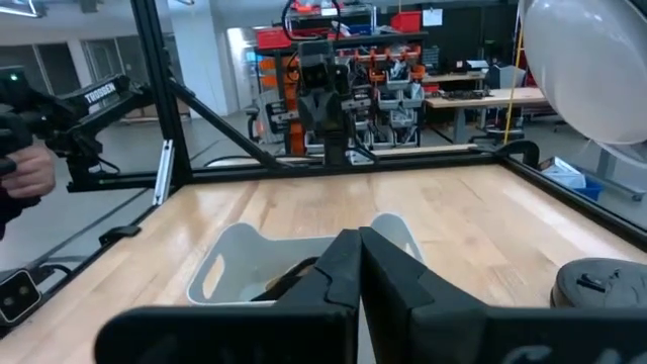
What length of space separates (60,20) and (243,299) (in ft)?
19.168

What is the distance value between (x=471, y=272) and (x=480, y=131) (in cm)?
348.1

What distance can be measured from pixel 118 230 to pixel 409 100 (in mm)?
1867

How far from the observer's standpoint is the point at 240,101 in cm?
504.4

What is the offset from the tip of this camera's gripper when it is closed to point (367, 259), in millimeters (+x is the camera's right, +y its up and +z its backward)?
(1, -1, 24)

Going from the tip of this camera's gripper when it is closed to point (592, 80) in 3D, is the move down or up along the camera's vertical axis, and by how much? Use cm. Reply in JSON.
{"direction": "up", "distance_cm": 6.9}

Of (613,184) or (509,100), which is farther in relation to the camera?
(613,184)

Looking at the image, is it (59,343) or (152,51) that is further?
(152,51)

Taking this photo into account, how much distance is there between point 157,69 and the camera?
65.7 centimetres

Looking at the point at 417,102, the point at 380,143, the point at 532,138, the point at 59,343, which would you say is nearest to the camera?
the point at 59,343

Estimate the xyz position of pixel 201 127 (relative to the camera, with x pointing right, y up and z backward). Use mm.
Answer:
(-1396, 632, -3709)

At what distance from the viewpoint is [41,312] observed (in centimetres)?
36.7

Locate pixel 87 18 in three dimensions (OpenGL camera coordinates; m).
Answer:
(-3.243, 2.253, -4.432)

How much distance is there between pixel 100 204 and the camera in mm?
2895

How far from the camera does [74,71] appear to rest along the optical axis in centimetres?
468.1

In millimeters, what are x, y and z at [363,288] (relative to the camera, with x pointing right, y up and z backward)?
(11, -29, -89)

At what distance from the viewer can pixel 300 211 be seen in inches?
22.26

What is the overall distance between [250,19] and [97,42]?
2.222 metres

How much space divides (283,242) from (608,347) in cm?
34.1

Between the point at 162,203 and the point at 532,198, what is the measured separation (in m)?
0.677

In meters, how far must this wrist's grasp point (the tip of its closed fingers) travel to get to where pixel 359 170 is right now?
0.625

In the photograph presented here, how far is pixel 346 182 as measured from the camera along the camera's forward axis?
0.681m

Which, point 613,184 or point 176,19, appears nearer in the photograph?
point 613,184

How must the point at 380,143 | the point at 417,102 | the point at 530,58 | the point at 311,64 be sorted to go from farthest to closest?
the point at 380,143
the point at 417,102
the point at 311,64
the point at 530,58

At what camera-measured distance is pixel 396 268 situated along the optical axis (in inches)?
2.89

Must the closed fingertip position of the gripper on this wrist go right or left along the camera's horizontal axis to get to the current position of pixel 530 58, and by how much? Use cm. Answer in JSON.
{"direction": "right", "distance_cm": 11.8}

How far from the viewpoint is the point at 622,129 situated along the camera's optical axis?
16.0 centimetres
